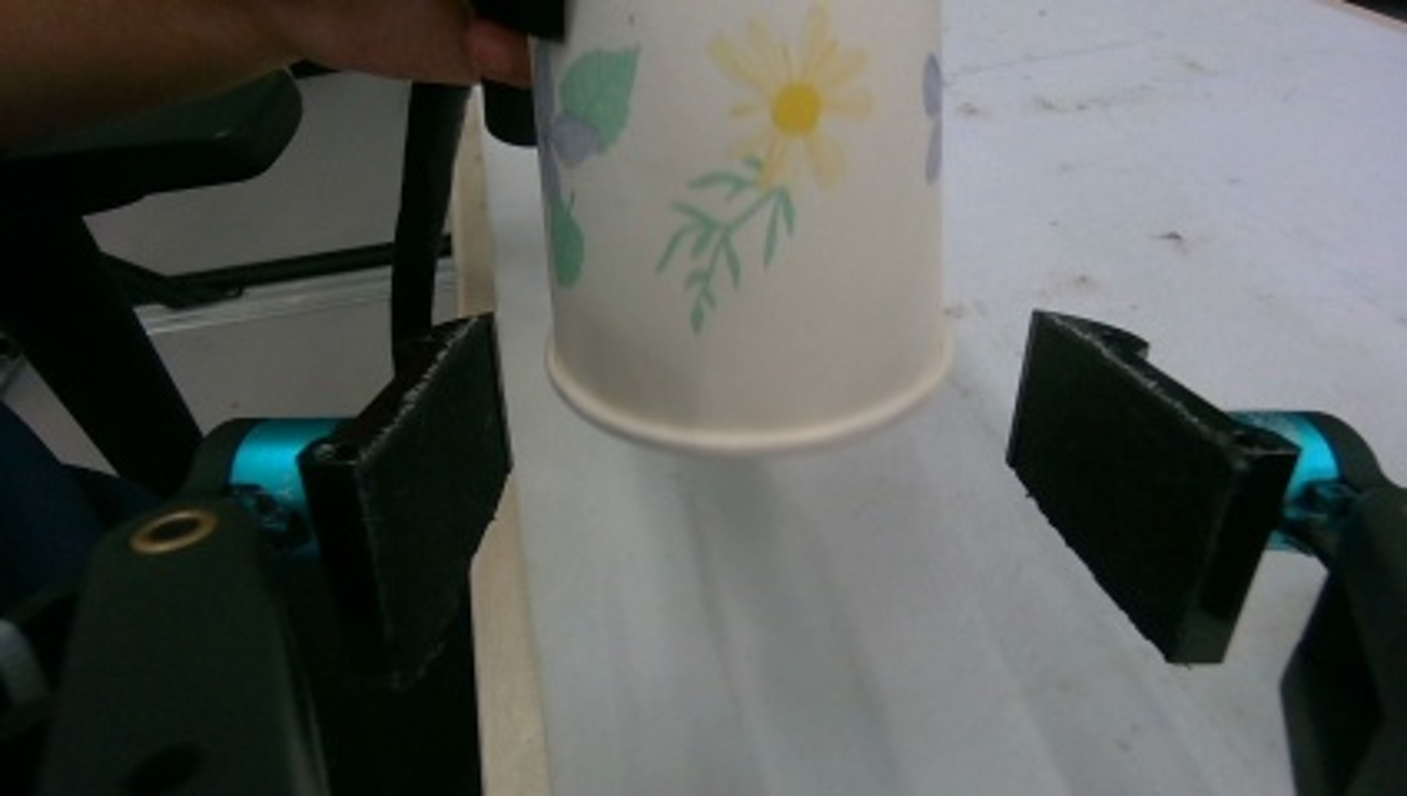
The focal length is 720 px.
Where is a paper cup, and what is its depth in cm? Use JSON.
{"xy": [741, 114], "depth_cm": 10.0}
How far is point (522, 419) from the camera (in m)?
0.232
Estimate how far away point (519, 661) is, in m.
0.175
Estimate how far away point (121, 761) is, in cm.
4.5
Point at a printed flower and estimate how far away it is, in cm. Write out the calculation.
Pixel: (804, 87)
Endpoints: (736, 117), (862, 88)
Apparent size = √((862 − 736)² + (117 − 88)²) = 129 px
True size ≈ 1.8 cm
Distance from the camera = focal length × true size ÷ apparent size = 720 × 1.8 ÷ 129 = 10.0 cm
